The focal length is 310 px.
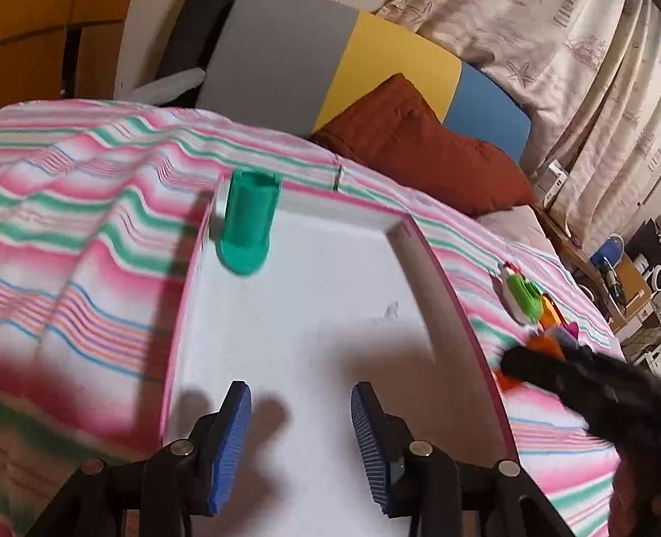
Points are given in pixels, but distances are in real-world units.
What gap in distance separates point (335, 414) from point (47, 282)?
201 mm

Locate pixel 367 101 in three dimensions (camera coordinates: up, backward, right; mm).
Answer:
(323, -531, 77)

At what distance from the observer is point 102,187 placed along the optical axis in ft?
0.718

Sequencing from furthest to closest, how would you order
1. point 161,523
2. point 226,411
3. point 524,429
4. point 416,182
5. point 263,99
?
point 263,99 > point 416,182 > point 524,429 > point 226,411 > point 161,523

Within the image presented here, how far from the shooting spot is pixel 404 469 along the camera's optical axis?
6.7cm

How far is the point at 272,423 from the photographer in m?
0.137

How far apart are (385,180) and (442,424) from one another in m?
0.372

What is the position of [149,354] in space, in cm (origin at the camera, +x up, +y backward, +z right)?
(-4.4, -14.0, -9.7)

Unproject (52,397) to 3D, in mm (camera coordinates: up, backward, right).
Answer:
(-57, -91, -131)

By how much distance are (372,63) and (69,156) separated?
0.862 m

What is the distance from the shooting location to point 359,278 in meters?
0.245

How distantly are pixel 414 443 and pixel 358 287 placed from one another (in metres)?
0.165

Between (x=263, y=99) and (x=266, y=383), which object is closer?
(x=266, y=383)

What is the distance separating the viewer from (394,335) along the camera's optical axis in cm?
21.3

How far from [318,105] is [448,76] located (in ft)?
1.468

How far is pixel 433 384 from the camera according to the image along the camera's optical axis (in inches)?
7.61

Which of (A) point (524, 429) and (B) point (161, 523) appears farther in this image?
(A) point (524, 429)

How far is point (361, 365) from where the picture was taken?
18.4 cm

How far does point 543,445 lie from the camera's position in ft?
0.640

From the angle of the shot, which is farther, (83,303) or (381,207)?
(381,207)

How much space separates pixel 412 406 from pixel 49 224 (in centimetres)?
30.3

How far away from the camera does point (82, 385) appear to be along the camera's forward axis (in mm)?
108

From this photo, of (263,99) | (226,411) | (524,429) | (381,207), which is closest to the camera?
(226,411)
